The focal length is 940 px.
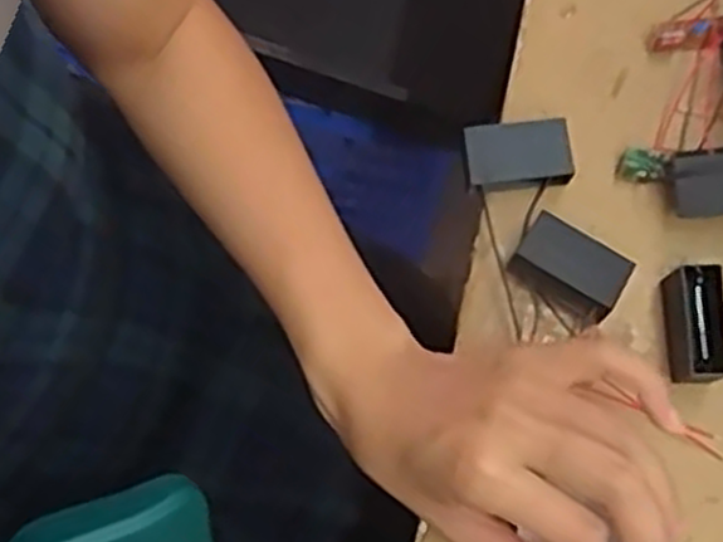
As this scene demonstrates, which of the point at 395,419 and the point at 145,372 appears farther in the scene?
the point at 145,372

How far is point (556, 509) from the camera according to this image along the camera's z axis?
351 mm

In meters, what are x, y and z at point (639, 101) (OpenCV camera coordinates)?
(0.136, -0.084, 0.472)

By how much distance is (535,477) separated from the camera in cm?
35.5

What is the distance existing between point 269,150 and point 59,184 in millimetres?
130

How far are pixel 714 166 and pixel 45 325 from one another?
30.4cm

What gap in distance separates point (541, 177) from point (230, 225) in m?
0.146

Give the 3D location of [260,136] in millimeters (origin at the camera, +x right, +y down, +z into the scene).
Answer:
(-48, -64, 444)

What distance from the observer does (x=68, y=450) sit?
496mm

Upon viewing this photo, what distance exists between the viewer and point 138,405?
0.522m

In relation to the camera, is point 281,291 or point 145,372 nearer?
point 281,291

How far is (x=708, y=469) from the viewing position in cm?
42.8

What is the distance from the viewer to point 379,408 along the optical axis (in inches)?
15.44

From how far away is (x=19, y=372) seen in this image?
404 mm

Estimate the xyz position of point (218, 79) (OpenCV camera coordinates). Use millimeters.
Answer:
(-69, -91, 443)

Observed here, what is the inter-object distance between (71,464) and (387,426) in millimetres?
209

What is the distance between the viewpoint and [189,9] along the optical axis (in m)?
0.442

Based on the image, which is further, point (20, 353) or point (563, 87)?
point (563, 87)

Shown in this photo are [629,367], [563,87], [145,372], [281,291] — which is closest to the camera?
[629,367]

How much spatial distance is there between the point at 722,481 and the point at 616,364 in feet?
0.327

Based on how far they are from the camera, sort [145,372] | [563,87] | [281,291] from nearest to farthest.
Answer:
[281,291]
[563,87]
[145,372]

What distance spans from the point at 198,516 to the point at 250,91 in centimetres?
20.2

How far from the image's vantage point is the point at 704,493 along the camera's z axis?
1.397ft
